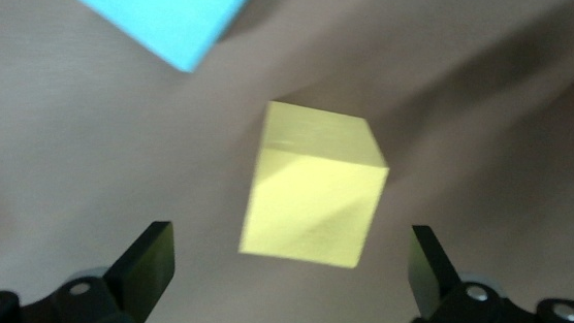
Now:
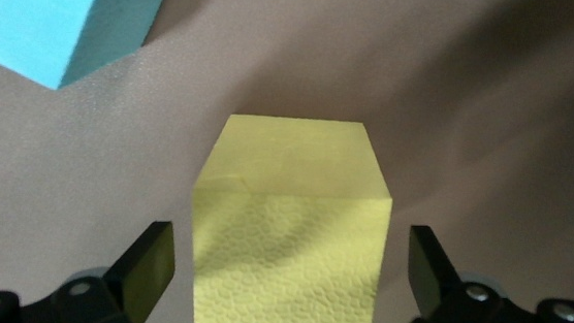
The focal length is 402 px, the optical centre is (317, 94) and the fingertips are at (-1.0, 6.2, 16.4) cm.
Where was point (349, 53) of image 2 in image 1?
[365, 68]
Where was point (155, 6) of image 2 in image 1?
[234, 18]
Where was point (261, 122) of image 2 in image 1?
[296, 109]
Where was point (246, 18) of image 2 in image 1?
[294, 33]
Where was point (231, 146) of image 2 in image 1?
[280, 123]
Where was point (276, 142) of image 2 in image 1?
[308, 124]
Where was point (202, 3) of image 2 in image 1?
[265, 19]
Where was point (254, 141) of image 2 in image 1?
[294, 122]
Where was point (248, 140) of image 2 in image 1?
[290, 121]
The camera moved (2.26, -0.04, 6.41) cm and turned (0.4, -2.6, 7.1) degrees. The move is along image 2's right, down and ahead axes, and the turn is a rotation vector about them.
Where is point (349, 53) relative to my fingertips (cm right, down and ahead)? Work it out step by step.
Match in image 1: (365, 68)
Lens distortion: small
With the camera's turn undone = (365, 68) rotated by (-0.4, 2.6, -7.1) degrees = (380, 64)
Shift in x = 380 - 349 = 31 px
Pixels from centre = 380 - 317 = 63 px
Depth = (focal length * move right - pixels from centre * move ahead) / shift = (402 * 2.26 - 63 * 6.41) / 31 = (908.52 - 403.83) / 31 = 504.69 / 31 = 16.3 cm
Right of the camera = (x - centre x) * depth / focal length = (349 - 317) * 16.3 / 402 = 1.3 cm
Down from the camera = (y - centre y) * depth / focal length = (53 - 94) * 16.3 / 402 = -1.7 cm
Offset = (right, down, depth) - fingertips = (1.3, -1.7, 16.3) - (-1.0, 6.2, 16.4) = (2.3, -7.9, -0.1) cm
Would closing now pinch that exact spot? no
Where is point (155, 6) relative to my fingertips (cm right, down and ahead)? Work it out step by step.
Match in image 1: (234, 18)
Lens distortion: small
With the camera's turn undone = (234, 18) rotated by (-0.4, 2.6, -7.1) degrees = (244, 31)
Shift in x = 244 - 155 = 89 px
Pixels from centre = 244 - 317 = -73 px
Depth = (focal length * move right - pixels from centre * move ahead) / shift = (402 * 2.26 - (-73) * 6.41) / 89 = (908.52 - (-467.93)) / 89 = 1376.45 / 89 = 15.5 cm
Right of the camera = (x - centre x) * depth / focal length = (155 - 317) * 15.5 / 402 = -6.2 cm
Down from the camera = (y - centre y) * depth / focal length = (6 - 94) * 15.5 / 402 = -3.4 cm
Offset = (right, down, depth) - fingertips = (-6.2, -3.4, 15.5) - (-1.0, 6.2, 16.4) = (-5.2, -9.6, -0.9) cm
Would closing now pinch that exact spot? no
